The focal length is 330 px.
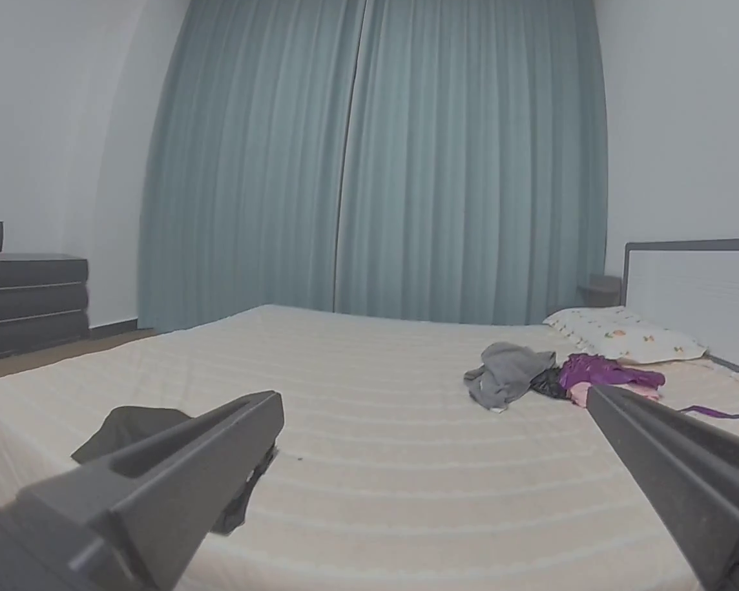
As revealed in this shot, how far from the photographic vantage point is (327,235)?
2078 millimetres

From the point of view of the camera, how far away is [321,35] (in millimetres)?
1909

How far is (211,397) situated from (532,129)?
2082 mm

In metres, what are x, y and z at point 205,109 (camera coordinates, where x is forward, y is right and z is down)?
(2.172, -1.279, -1.315)

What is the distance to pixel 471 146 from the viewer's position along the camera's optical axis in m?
1.822

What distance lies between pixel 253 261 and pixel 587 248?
2165 millimetres

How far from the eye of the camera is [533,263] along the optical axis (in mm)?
1868

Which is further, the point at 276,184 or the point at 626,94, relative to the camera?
the point at 276,184

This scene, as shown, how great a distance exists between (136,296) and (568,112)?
3411 mm

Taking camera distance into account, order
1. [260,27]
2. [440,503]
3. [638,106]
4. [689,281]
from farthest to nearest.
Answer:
[260,27] → [638,106] → [689,281] → [440,503]

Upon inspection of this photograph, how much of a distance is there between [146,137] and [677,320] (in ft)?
11.496

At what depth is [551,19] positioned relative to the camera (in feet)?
5.126

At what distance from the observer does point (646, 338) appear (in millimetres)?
948

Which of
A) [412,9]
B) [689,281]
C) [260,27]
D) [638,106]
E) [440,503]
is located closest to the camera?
[440,503]

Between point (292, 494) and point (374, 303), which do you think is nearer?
point (292, 494)

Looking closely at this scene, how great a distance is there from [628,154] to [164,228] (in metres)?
3.156

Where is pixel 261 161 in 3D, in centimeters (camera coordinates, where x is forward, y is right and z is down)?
(211.4, -75.0, -86.4)

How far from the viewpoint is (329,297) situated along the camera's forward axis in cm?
213.2

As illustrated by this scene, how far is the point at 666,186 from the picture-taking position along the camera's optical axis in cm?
109.0

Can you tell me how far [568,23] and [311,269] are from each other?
2.446m

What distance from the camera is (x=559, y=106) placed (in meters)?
1.665

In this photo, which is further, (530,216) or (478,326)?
(530,216)

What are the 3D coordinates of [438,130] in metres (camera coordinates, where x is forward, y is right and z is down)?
(1.849, 0.405, -0.998)
